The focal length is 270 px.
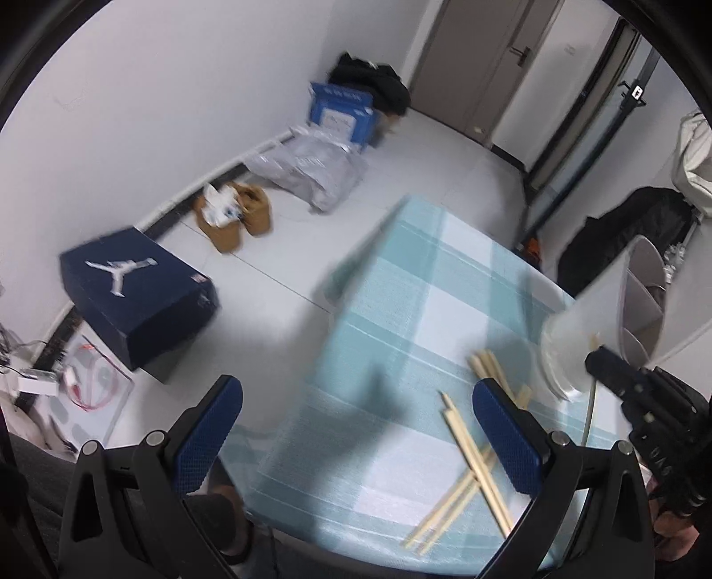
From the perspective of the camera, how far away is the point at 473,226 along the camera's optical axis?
3.741ft

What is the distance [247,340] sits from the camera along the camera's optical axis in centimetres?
61.6

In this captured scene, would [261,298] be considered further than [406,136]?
No

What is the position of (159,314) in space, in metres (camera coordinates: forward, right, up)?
(0.404, -0.351, -0.019)

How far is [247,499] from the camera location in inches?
5.30

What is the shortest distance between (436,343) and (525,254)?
1096mm

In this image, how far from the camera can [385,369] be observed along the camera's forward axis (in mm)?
209

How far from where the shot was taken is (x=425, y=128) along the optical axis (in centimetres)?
175.9

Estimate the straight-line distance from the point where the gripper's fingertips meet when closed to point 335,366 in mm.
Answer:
71

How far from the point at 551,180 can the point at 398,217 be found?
1.56 m

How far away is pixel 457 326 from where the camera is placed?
9.88 inches

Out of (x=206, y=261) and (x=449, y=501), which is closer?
(x=449, y=501)

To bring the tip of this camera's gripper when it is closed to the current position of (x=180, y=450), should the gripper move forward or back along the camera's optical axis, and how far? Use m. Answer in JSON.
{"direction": "back", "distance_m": 0.072}

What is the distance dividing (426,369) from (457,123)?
8.394 ft

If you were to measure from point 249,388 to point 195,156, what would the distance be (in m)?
0.70

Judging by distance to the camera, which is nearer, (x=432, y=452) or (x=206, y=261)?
(x=432, y=452)

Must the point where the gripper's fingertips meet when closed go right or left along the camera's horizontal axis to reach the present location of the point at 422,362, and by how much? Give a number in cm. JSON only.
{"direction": "right", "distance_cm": 5.7}

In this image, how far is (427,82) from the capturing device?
1759mm

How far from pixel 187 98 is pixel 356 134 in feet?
2.66

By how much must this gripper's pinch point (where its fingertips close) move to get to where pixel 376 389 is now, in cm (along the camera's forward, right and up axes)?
(6.8, 1.6, -2.9)

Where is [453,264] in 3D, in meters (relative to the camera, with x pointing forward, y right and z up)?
(0.293, 0.111, 0.044)

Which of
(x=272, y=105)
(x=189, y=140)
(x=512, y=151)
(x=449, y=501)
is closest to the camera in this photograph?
(x=449, y=501)

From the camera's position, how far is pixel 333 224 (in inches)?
35.14

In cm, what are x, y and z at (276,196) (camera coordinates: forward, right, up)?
(90.4, -28.0, 38.6)

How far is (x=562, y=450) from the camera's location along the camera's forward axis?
5.4cm

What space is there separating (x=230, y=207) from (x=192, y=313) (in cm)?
32.6

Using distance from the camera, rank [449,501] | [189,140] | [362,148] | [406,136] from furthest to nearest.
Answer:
1. [406,136]
2. [362,148]
3. [189,140]
4. [449,501]
